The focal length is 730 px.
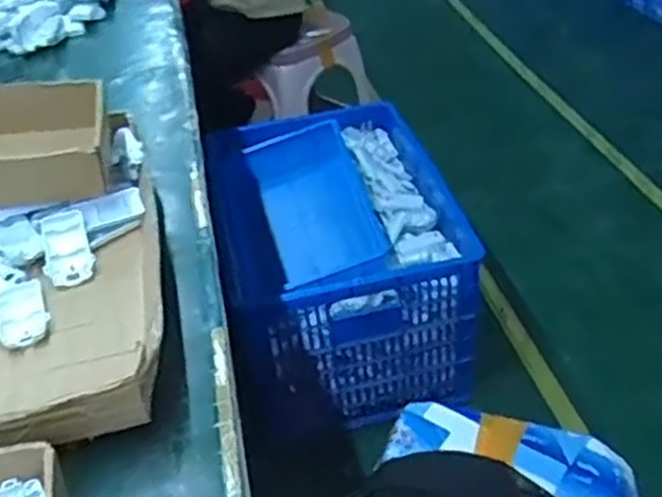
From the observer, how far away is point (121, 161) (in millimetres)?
945

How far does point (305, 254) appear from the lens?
5.357 ft

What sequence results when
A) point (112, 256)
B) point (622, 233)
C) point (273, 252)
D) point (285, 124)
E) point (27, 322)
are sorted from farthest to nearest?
point (622, 233) → point (285, 124) → point (273, 252) → point (112, 256) → point (27, 322)

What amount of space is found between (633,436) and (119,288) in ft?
3.759

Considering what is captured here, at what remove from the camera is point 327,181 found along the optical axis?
5.257ft

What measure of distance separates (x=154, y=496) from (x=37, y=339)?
228 mm

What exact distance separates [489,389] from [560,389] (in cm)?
16.4

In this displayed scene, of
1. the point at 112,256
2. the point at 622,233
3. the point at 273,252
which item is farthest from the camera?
the point at 622,233

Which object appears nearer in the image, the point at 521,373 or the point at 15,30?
the point at 15,30

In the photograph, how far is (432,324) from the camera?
1.379 m

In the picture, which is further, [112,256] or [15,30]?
[15,30]

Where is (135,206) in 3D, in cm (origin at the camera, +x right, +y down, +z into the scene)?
(-23.3, -5.0, 87.2)

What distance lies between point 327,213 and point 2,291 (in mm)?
895

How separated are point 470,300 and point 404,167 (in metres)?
0.416

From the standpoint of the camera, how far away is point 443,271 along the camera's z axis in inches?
51.11

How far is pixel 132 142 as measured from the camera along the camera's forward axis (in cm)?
96.2

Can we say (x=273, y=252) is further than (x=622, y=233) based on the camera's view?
No

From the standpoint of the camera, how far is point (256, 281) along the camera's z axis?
4.390ft

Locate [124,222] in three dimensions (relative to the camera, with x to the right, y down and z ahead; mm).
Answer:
(-242, -31, 862)

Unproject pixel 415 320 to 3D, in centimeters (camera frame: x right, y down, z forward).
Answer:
(15.8, 13.4, 136.1)

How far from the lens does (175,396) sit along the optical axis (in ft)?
2.209

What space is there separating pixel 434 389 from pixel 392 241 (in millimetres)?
317

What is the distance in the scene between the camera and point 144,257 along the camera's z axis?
2.667 ft
